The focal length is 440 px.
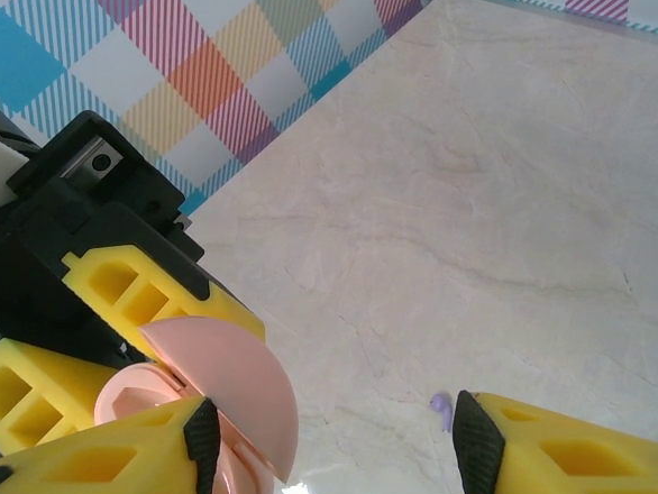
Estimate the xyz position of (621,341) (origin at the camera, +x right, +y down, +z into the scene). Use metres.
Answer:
(0.245, 0.080, 0.365)

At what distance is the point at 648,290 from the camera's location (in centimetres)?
37.6

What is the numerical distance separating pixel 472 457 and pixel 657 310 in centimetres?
37.7

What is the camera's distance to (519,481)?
0.062 meters

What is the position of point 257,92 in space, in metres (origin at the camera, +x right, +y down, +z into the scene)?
(-0.118, -0.255, 0.729)

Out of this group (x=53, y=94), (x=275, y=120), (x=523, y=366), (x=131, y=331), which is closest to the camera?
(x=131, y=331)

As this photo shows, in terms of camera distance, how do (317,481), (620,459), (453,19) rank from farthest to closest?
(453,19), (317,481), (620,459)

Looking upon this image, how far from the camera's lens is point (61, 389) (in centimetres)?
10.9

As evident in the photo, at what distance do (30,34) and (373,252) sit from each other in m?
0.489

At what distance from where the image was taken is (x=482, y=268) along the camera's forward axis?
453 mm

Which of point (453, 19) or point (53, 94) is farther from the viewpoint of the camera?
point (453, 19)

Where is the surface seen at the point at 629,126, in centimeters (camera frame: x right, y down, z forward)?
(31.7, -12.8, 46.2)

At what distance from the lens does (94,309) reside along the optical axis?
0.374ft

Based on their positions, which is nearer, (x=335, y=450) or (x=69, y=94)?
(x=335, y=450)

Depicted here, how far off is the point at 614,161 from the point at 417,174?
211 mm

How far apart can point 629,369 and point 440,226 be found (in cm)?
22.5

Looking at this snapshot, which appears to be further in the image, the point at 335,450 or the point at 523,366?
the point at 335,450

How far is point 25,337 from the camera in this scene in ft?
0.398

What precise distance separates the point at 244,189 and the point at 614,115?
0.494 m

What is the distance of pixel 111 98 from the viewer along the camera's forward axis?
0.616 metres

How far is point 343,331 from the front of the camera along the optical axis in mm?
485

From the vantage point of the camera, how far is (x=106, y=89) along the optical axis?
1.985 feet
